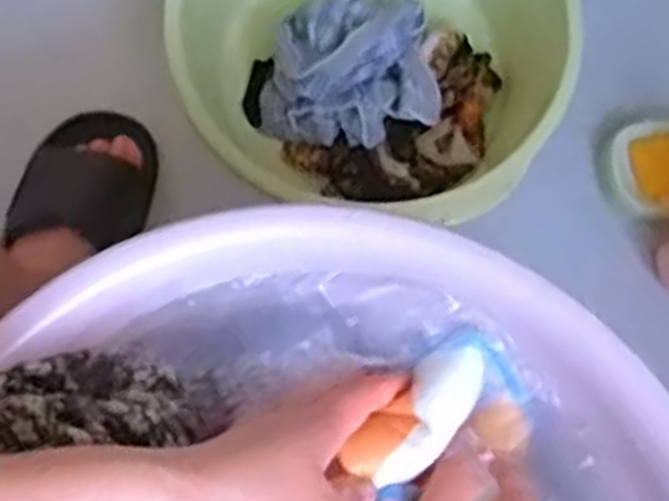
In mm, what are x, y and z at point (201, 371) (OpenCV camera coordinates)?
(-69, 62, 516)

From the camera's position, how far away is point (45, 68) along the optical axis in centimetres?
93.1

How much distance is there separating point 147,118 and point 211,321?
0.705 metres

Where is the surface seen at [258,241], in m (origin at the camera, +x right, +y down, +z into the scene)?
(-0.038, -0.005, 0.490)

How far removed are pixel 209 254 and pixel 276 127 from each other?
1.491ft

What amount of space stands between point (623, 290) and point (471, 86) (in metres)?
0.297

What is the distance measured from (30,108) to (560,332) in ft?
2.036

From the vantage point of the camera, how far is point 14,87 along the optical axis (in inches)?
36.18

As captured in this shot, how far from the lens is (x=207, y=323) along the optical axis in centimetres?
51.2

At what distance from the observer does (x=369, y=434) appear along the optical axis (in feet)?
1.642

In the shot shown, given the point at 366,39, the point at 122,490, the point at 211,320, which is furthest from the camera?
the point at 366,39

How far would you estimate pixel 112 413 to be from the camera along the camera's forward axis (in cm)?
46.4

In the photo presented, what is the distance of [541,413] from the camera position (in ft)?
1.652

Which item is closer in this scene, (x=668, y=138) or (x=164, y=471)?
(x=164, y=471)

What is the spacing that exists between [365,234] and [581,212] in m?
0.652

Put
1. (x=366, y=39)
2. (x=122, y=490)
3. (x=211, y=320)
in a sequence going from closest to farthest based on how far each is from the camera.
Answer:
(x=122, y=490) < (x=211, y=320) < (x=366, y=39)

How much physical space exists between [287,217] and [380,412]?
4.28 inches

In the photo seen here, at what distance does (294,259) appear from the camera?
0.501 meters

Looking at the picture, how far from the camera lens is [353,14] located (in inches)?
35.29

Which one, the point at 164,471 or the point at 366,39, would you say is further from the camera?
the point at 366,39

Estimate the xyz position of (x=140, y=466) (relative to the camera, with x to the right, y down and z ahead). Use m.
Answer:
(-0.076, 0.085, 0.394)

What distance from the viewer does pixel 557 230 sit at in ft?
3.603
